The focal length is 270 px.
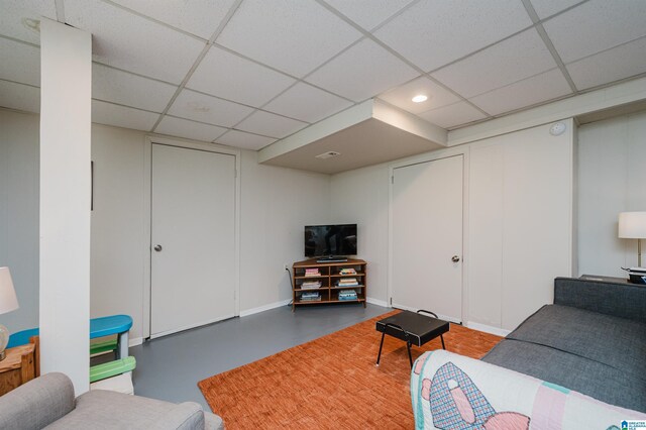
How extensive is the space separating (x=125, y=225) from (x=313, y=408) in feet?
8.93

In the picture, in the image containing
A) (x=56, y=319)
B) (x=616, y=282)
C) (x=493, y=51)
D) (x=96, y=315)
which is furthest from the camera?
(x=96, y=315)

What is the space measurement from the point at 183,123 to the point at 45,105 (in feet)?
5.40

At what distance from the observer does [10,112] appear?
2498 millimetres

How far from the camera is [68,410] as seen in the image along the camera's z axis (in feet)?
4.11

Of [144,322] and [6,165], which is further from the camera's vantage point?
[144,322]

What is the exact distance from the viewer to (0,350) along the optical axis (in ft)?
4.33

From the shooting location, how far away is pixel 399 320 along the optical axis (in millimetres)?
2586

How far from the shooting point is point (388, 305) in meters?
4.17

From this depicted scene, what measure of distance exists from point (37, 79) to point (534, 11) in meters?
3.38

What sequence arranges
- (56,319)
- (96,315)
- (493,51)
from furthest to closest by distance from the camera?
(96,315) > (493,51) > (56,319)

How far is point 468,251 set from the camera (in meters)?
3.29

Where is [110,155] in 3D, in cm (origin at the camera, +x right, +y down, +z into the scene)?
(-232, -64, 296)

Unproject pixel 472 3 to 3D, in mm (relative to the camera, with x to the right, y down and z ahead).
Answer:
(787, -1110, 1425)

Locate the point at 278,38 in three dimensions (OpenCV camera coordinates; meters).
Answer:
(-0.28, -1.08, 1.67)

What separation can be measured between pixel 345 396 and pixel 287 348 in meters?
0.98

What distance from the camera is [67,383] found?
1.28 meters

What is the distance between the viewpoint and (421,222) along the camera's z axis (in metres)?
3.76

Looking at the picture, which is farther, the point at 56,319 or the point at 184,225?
the point at 184,225

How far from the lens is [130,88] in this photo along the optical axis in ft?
7.23

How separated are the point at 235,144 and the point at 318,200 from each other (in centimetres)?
179

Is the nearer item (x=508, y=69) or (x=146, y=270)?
(x=508, y=69)

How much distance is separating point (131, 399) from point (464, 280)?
3.33m
